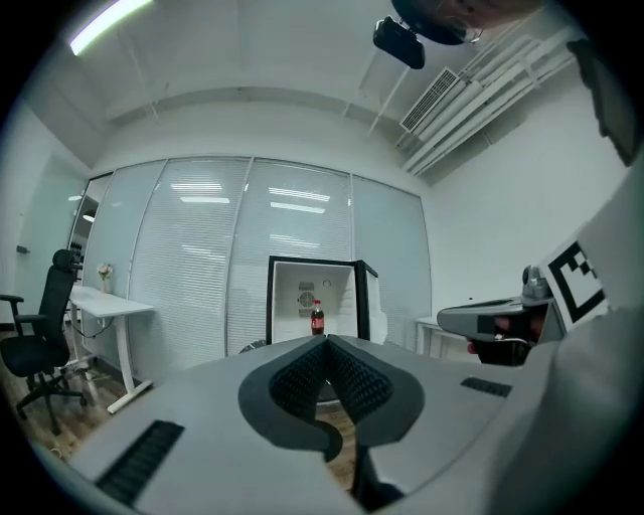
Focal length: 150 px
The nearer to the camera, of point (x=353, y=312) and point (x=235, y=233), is point (x=353, y=312).
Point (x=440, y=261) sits 1.72 meters from the camera.
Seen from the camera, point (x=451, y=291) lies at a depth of 1.52 meters.
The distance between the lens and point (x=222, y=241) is 1.17 meters.
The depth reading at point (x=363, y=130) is 1.87 meters.
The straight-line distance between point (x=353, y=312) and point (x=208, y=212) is 1.46 meters.
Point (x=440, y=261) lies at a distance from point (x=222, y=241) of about 2.46 meters.
